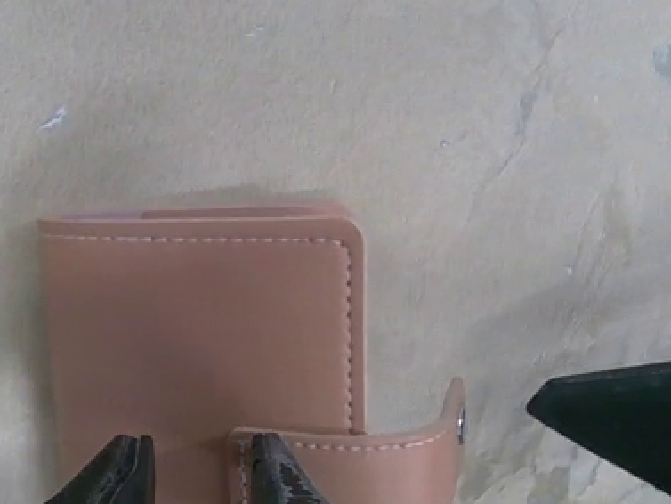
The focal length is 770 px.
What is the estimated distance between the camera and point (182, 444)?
156 mm

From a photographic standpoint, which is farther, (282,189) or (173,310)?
(282,189)

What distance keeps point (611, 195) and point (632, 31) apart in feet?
0.18

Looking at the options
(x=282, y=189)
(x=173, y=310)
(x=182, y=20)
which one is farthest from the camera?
(x=282, y=189)

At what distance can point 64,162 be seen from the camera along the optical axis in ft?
0.55

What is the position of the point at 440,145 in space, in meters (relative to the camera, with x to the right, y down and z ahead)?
(0.030, -0.031, 0.236)

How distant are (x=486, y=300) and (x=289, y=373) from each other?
0.396 feet

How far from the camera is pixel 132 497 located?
10.4 cm

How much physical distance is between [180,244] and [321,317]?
1.26 inches

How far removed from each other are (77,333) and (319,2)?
105 millimetres

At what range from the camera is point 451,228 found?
0.24 meters

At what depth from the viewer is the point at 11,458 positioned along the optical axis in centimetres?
17.0

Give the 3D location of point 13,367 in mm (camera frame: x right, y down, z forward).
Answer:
(-74, 26, 167)

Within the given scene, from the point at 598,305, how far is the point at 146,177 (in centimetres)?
19.0

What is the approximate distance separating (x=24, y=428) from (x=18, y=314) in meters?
0.03

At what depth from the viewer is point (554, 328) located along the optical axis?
0.29 meters

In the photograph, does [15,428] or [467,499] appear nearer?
[15,428]

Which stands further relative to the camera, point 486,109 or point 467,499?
point 467,499

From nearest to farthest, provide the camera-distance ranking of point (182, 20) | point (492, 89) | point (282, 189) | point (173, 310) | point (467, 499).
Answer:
point (173, 310) → point (182, 20) → point (282, 189) → point (492, 89) → point (467, 499)

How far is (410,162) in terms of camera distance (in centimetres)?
23.0

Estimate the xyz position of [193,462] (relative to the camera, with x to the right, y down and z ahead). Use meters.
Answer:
(-0.030, 0.044, 0.157)

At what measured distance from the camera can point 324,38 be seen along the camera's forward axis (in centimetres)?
20.4

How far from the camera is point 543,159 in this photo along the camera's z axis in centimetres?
26.5
